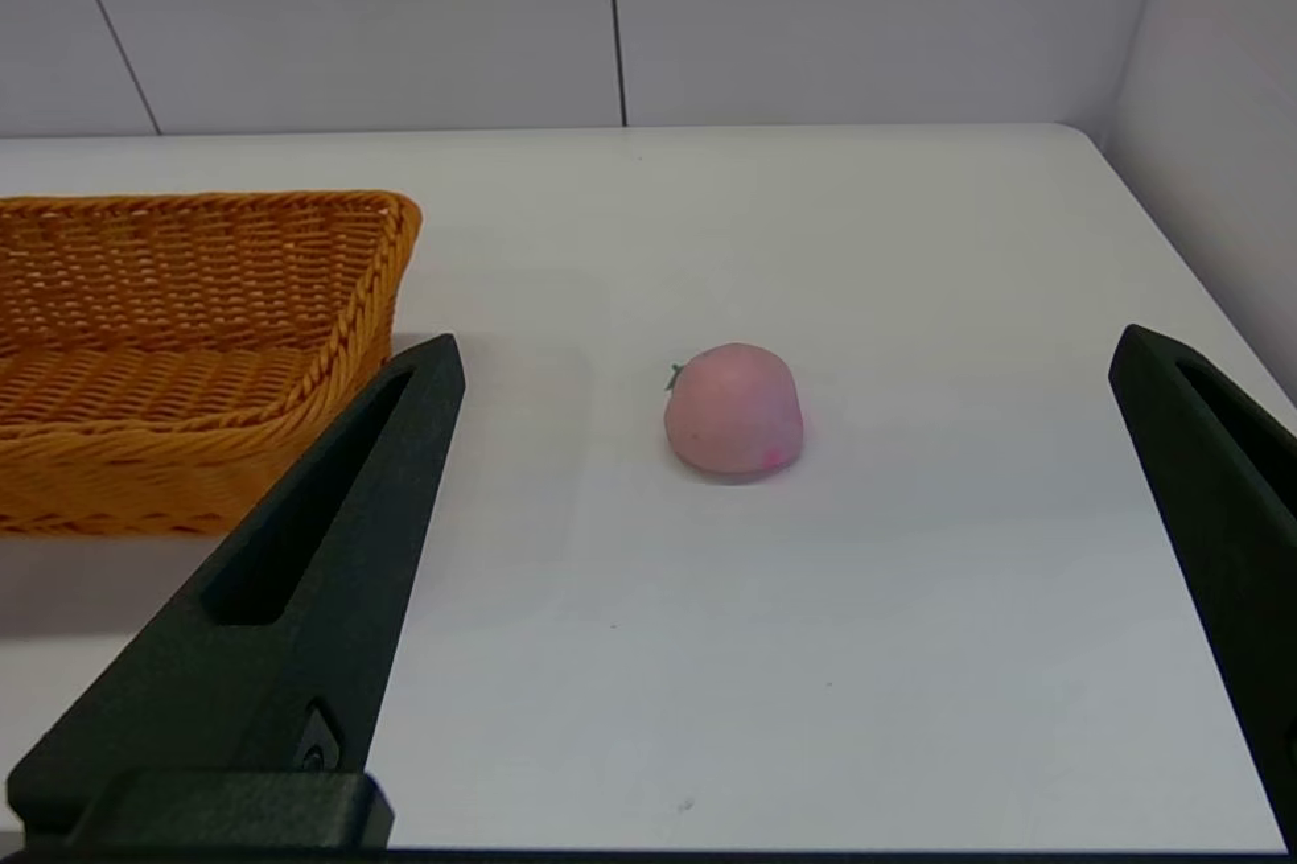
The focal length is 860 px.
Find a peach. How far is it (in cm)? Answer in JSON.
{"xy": [732, 412], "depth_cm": 34.0}
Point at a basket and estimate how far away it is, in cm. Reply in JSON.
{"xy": [120, 344], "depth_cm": 44.8}
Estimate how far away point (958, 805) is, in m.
0.253
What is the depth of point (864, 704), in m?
0.281
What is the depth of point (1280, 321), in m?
0.470
